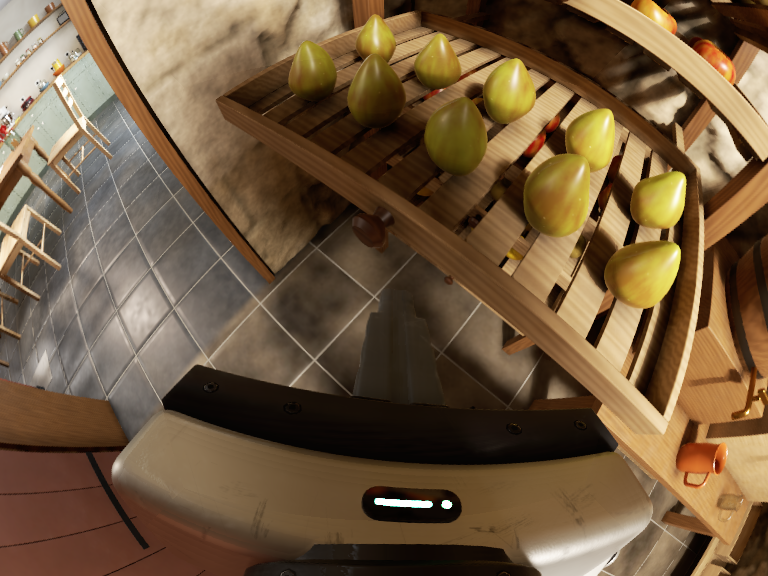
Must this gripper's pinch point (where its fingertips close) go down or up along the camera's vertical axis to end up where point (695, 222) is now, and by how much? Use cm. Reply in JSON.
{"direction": "up", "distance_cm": 9.6}

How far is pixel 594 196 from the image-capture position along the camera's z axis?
0.262 metres

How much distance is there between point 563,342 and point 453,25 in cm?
56.8

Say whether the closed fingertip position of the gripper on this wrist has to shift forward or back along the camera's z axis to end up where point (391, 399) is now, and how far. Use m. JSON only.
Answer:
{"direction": "back", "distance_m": 0.114}

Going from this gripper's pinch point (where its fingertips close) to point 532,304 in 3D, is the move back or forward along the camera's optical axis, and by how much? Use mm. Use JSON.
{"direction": "back", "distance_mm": 27}

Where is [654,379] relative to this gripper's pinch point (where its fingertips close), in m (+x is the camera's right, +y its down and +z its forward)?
(0.240, 0.071, -0.026)

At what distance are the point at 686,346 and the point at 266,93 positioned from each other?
569 millimetres

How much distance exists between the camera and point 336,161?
22.8 centimetres

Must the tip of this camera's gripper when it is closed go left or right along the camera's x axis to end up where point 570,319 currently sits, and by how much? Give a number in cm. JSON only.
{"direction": "right", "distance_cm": 14.8}

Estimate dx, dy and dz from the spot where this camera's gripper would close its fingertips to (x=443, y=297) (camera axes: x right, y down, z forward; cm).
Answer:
(22.0, 2.4, 91.0)

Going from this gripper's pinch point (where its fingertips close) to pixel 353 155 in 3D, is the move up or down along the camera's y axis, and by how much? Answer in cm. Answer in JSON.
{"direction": "up", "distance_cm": 14.7}

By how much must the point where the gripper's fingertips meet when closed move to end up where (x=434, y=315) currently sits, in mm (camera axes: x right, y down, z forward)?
(181, 90, 885)

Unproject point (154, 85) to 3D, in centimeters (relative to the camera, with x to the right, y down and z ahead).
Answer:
(-45.1, -39.8, 35.9)

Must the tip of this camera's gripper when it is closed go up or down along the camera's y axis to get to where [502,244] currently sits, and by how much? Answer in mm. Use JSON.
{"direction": "up", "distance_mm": 50}

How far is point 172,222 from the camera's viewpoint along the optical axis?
1.297 metres

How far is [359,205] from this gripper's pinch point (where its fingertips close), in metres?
0.097

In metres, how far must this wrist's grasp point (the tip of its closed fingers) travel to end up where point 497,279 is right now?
0.073

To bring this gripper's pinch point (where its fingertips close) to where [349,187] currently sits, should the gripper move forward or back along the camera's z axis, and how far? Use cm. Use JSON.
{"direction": "forward", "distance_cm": 2.7}

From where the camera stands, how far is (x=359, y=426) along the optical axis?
0.066 metres

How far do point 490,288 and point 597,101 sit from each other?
43.0 centimetres
